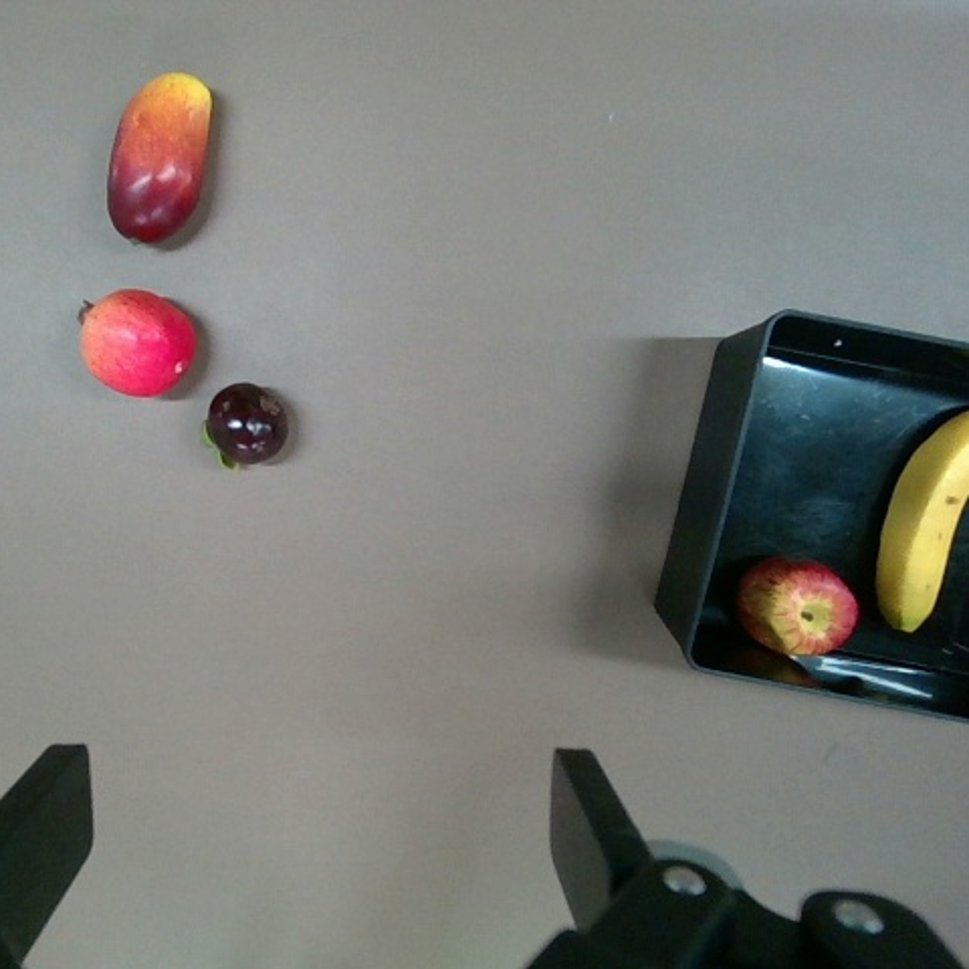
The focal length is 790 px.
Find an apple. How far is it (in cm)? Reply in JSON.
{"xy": [794, 606], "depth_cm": 54.9}
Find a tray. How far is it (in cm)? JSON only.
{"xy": [786, 453], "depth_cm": 60.0}
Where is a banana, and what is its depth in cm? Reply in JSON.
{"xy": [933, 515], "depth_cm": 56.1}
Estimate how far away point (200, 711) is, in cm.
65.5
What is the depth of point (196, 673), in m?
0.650
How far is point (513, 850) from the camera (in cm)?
65.7
